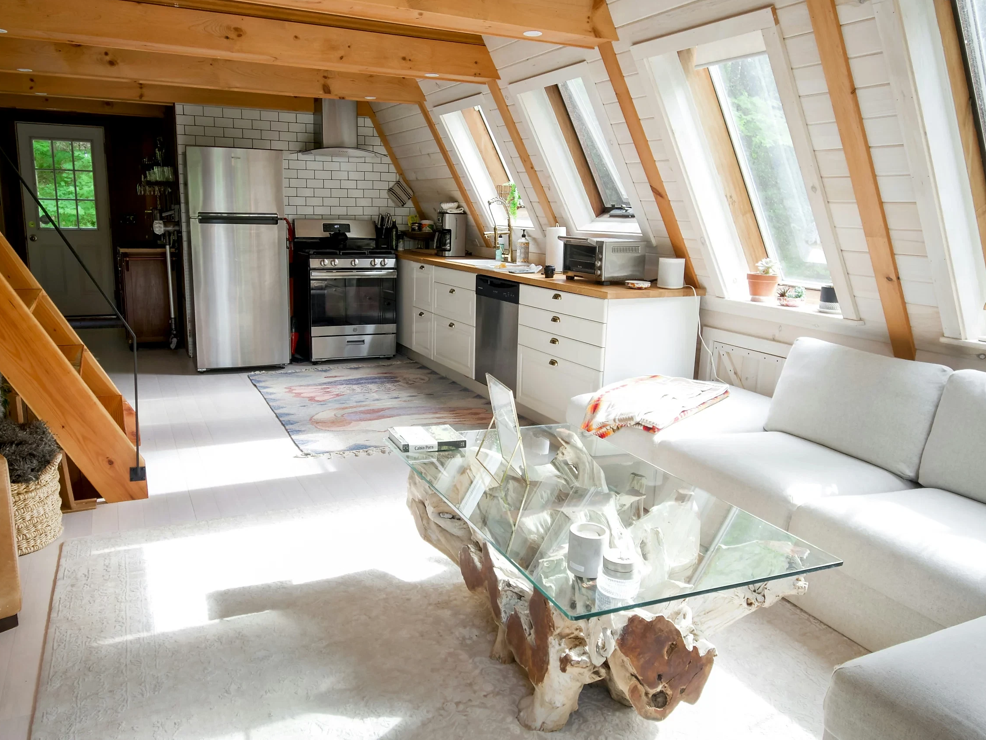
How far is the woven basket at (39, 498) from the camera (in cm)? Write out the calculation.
Edge pixels: (59, 454), (19, 554)
Actual span: about 41.9 cm
Apparent span = sqrt((59 - 19)^2 + (554 - 454)^2) = 108 px
Focal length: about 760 px
Distance from the camera = focal length * actual span / apparent span = 760 * 41.9 / 108 = 294.9 cm
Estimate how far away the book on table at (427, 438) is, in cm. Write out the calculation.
Edge pixels: (390, 440), (463, 437)
Actual span: about 26.2 cm
Apparent span = sqrt((463 - 390)^2 + (440 - 437)^2) = 73 px
Distance from the camera = focal length * actual span / apparent span = 760 * 26.2 / 73 = 272.8 cm
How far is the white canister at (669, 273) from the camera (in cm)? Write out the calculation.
Edge pixels: (671, 257), (671, 289)
Actual span: about 17.0 cm
Apparent span = 289 - 257 = 32 px
Distance from the camera = focal length * actual span / apparent span = 760 * 17.0 / 32 = 403.8 cm
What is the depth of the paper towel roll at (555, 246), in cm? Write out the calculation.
Edge pixels: (556, 226), (556, 272)
Actual span: about 30.5 cm
Apparent span = 272 - 226 = 46 px
Distance from the camera = focal length * actual span / apparent span = 760 * 30.5 / 46 = 503.9 cm
